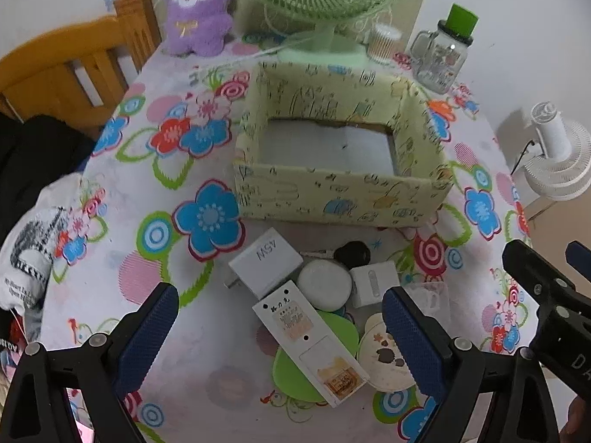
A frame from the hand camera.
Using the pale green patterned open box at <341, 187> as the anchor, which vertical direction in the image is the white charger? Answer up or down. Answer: Down.
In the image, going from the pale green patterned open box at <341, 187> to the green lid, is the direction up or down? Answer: Down.
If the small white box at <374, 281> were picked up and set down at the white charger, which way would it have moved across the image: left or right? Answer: Left.
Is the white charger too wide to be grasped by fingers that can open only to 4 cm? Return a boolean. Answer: True
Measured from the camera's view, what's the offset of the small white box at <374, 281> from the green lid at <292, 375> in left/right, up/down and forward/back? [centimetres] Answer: 7.9 cm right, 8.5 cm up, 2.4 cm forward.
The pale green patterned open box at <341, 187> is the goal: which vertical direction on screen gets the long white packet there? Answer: Up.
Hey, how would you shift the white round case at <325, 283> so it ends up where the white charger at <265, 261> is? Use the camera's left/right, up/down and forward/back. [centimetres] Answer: 5.6 cm left, 2.2 cm up, 0.1 cm back.
